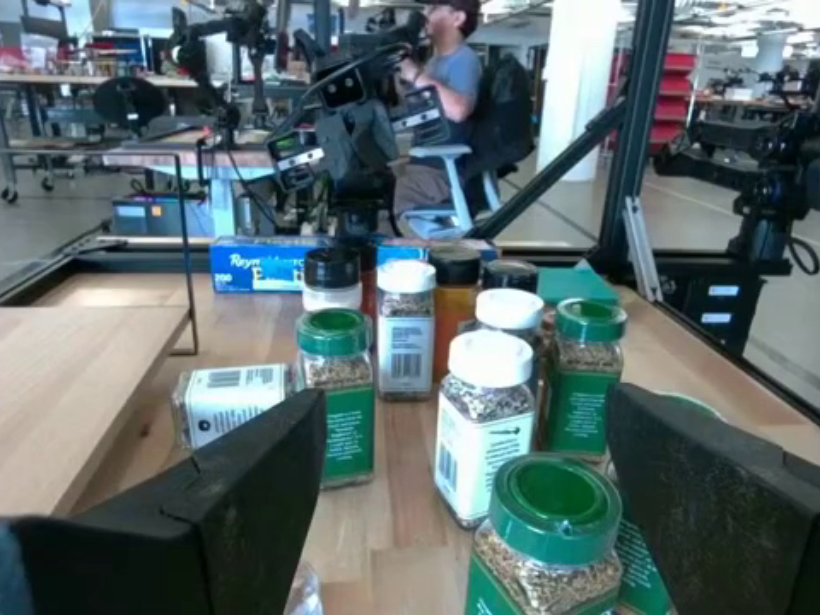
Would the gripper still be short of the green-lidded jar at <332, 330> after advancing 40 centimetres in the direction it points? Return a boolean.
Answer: False
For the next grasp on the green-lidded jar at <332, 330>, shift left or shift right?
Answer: Left.
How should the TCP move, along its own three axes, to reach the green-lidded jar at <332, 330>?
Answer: 5.9 centimetres to the left, 6.3 centimetres down and 19.8 centimetres forward.
